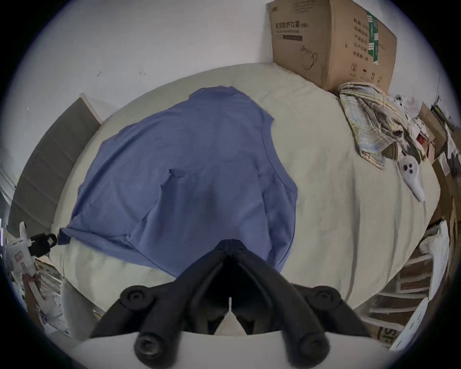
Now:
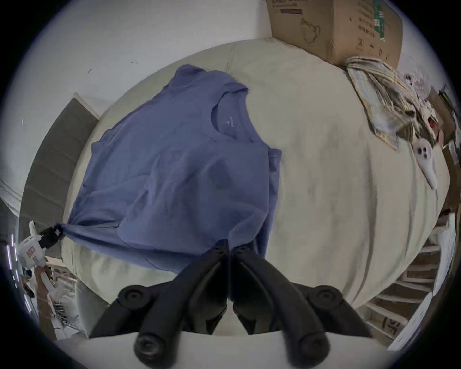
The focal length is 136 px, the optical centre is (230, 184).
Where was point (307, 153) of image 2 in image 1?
[297, 172]
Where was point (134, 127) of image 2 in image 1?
[137, 137]
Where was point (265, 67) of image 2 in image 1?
[264, 92]
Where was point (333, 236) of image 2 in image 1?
[319, 247]
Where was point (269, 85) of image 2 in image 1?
[266, 110]
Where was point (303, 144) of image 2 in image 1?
[294, 165]
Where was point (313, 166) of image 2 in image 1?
[302, 184]
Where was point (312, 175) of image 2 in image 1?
[300, 193]
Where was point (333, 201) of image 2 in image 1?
[319, 216]
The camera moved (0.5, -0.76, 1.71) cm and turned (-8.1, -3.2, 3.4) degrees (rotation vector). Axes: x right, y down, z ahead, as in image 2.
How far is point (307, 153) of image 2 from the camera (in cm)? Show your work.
Match in image 1: (297, 172)
Lens distortion: too large to triangulate
Estimated depth: about 16.7 cm
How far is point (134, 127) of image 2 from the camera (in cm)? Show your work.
Match in image 1: (137, 137)
Lens distortion: too large to triangulate
Estimated depth: about 28.3 cm
